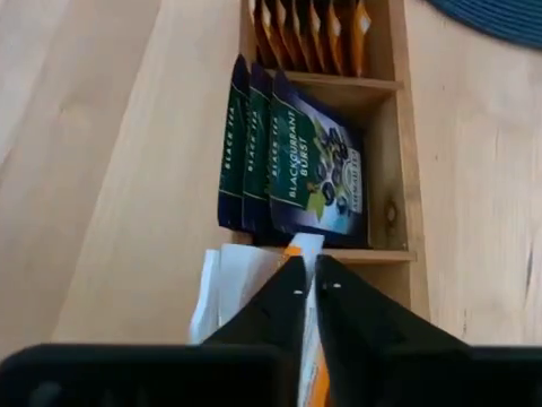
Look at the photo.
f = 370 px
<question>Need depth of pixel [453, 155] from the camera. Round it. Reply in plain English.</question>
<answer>The camera is separated from pixel [453, 155] by 21 centimeters.</answer>
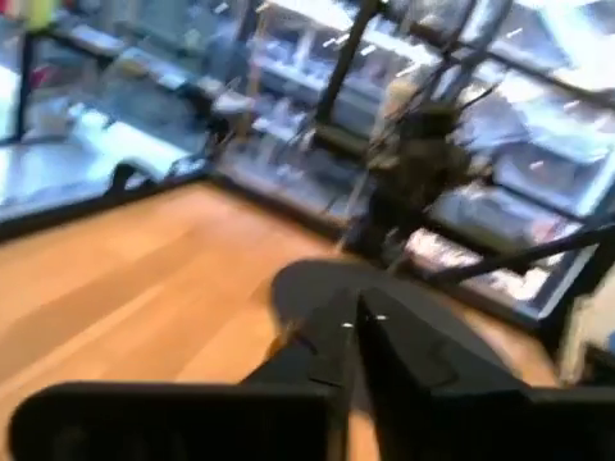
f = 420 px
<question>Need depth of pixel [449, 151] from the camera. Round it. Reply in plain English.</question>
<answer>The camera is separated from pixel [449, 151] by 55 centimeters.</answer>
